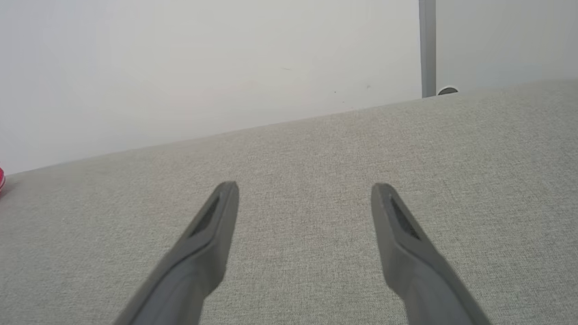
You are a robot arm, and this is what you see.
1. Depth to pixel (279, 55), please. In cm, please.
63.4
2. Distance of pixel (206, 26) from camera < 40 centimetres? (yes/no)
No.
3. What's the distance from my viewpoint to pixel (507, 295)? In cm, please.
19.5
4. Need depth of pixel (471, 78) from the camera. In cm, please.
66.9
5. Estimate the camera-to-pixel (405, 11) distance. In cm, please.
58.1
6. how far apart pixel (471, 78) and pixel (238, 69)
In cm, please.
46.8
